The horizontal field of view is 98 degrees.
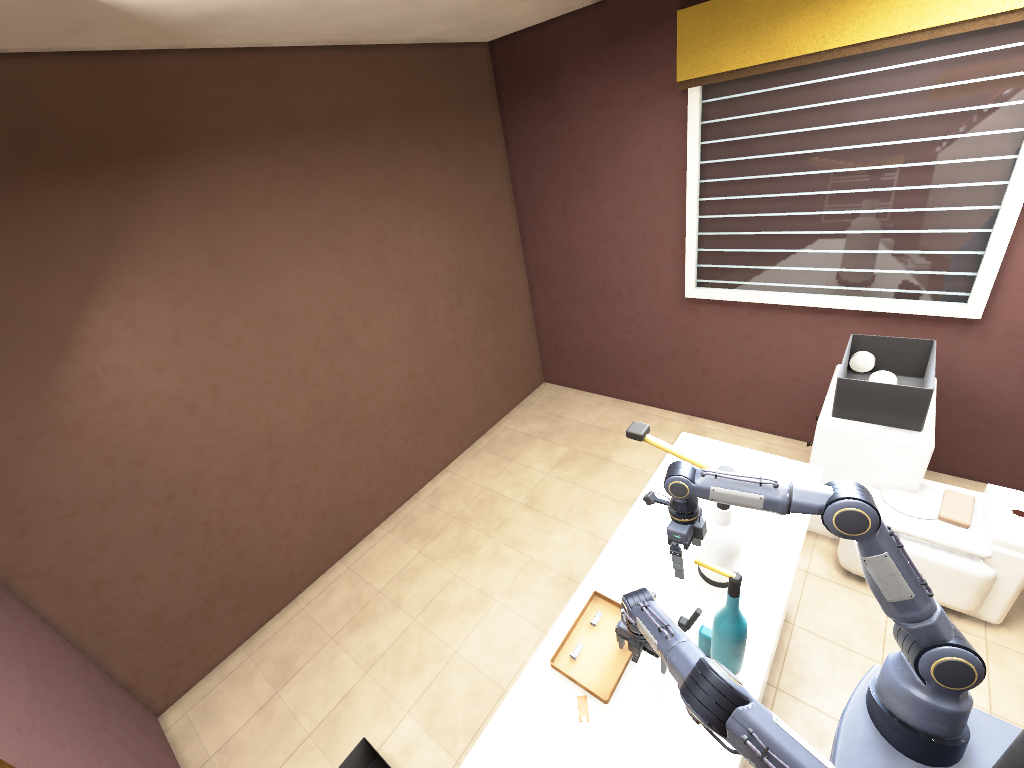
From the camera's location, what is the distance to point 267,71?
2.057 metres

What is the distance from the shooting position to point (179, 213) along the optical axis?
190.6cm

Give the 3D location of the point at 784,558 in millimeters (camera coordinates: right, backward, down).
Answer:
(861, -1420, 551)

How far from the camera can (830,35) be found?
1.963m

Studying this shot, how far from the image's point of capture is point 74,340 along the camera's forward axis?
1.730 m

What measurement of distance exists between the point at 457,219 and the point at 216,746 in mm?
3142

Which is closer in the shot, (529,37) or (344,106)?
(344,106)

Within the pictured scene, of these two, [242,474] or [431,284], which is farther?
[431,284]

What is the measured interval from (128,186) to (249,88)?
0.687 meters

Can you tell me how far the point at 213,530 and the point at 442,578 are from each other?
48.02 inches

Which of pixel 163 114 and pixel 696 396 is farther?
pixel 696 396

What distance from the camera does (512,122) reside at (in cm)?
319.9

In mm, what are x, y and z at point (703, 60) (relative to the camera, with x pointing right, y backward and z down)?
(971, -2279, -1640)

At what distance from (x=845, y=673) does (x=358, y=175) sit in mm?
3309

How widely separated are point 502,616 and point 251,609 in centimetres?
139.9

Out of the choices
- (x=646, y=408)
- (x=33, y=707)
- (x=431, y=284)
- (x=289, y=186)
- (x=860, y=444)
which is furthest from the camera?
(x=646, y=408)

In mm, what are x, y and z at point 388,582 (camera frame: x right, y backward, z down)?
(-733, -2667, 1178)

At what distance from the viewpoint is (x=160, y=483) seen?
2040mm

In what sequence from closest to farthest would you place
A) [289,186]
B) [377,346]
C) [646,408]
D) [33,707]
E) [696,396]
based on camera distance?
[33,707] < [289,186] < [377,346] < [696,396] < [646,408]

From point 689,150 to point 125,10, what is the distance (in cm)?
247.8

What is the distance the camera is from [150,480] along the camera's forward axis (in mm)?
2008

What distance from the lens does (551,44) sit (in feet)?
9.116

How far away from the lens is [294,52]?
6.981ft
